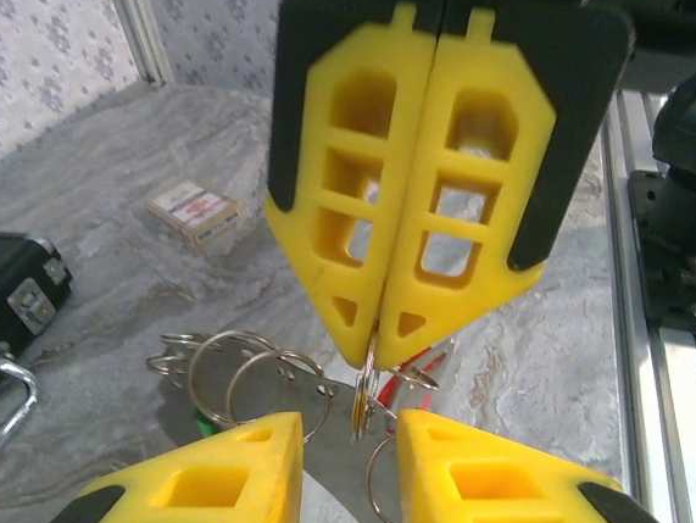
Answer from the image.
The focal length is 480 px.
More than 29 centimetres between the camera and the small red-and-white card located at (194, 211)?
yes
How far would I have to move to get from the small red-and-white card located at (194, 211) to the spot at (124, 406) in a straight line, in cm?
20.0 centimetres
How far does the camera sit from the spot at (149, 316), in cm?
39.1 centimetres
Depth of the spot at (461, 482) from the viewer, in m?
0.069 metres
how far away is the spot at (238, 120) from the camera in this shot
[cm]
64.4 centimetres
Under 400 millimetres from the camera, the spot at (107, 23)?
no
